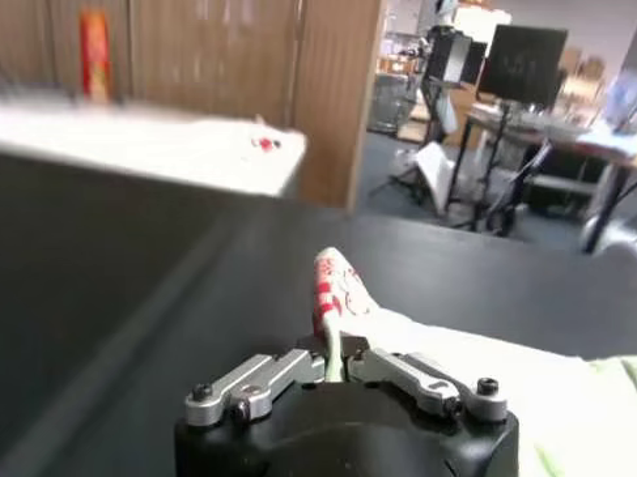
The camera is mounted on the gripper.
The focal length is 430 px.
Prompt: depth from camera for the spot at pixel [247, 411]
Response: 15.2 centimetres

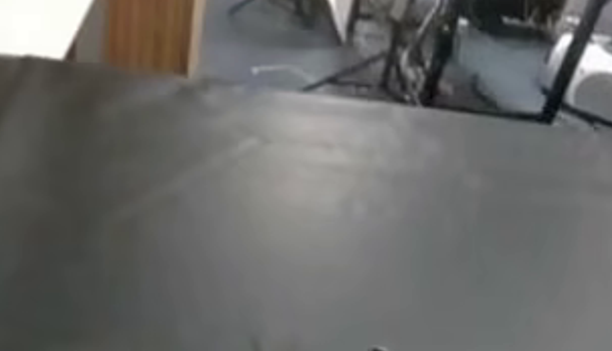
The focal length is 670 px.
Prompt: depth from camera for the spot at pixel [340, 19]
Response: 322.5 centimetres

